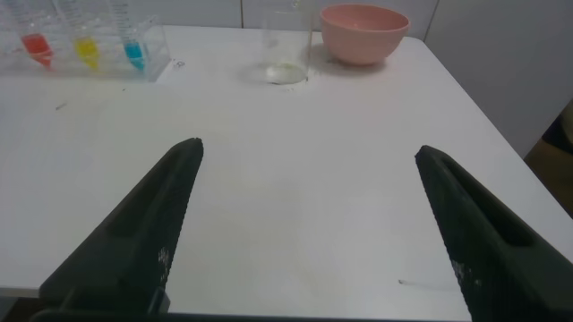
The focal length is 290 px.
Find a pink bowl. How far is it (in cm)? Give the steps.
Position in the image: (371, 43)
Edge pixels: (322, 34), (405, 34)
Apparent size = 405 - 322 = 83 px
True size ≈ 12.8 cm
Distance from the camera = focal length · true size / apparent size = 290 · 12.8 / 83 = 44.7 cm
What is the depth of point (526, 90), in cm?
68.8
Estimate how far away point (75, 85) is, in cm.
43.3
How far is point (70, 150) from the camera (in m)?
0.32
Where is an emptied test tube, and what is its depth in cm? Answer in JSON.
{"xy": [34, 41], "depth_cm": 41.5}
